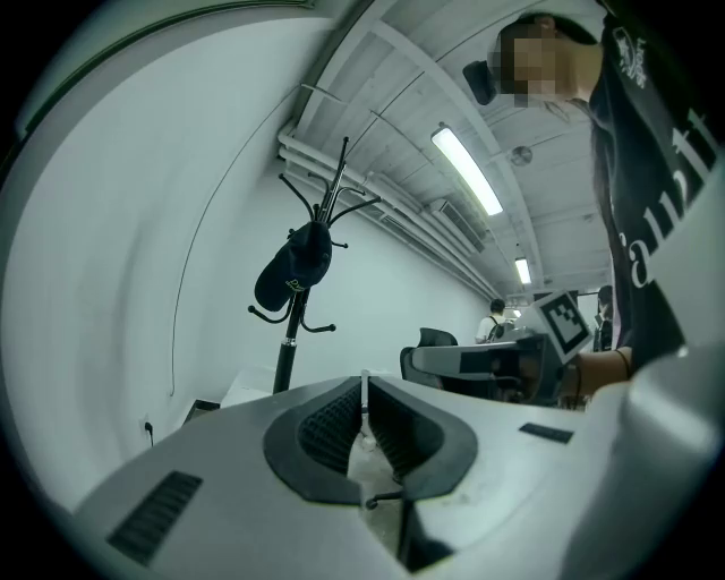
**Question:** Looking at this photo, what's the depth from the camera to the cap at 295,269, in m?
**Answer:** 0.40

